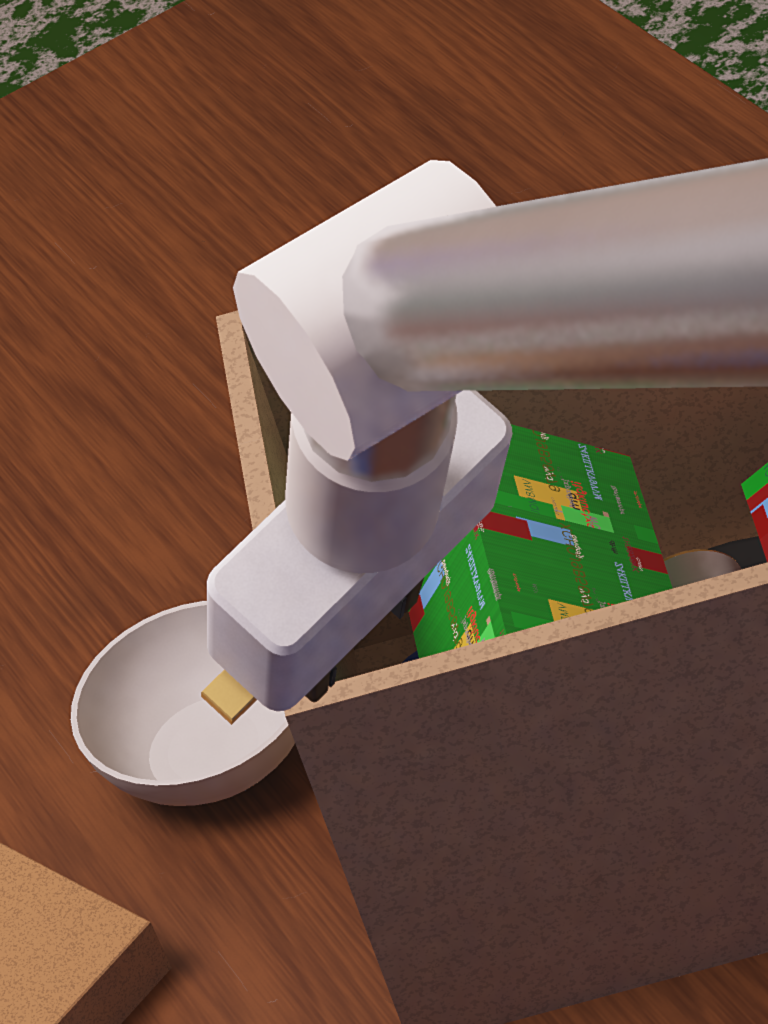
From where the picture was taken, pixel column 91, row 992 is about 1.3m away.
The Euclidean distance from pixel column 474, row 315 to the bowl at column 168, row 719 measures 0.8m.
The camera sees the bowl at column 168, row 719 at a depth of 1.4m.
The depth of pixel column 407, row 958 is 1.2m.
The distance from the camera to pixel column 431, row 813 comes out to 1.2m.
As far as I can tell, pixel column 421, row 21 is 1.9m from the camera.
For pixel column 482, row 402 versus pixel column 408, row 943, closer to the camera is pixel column 482, row 402.
